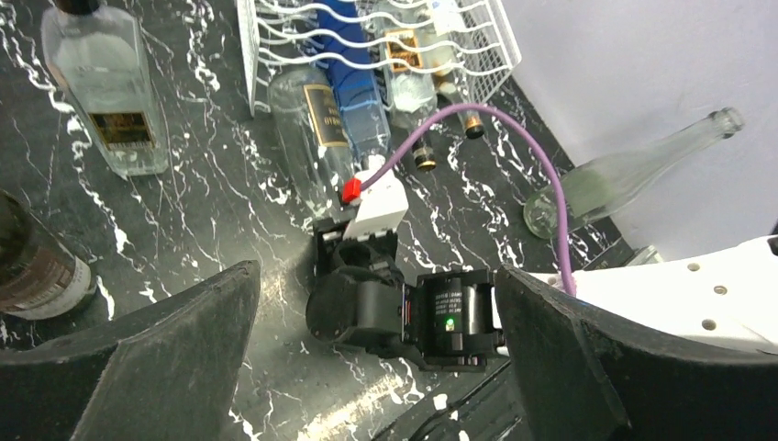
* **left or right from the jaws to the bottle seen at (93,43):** Left
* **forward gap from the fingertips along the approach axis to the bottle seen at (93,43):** 22 cm
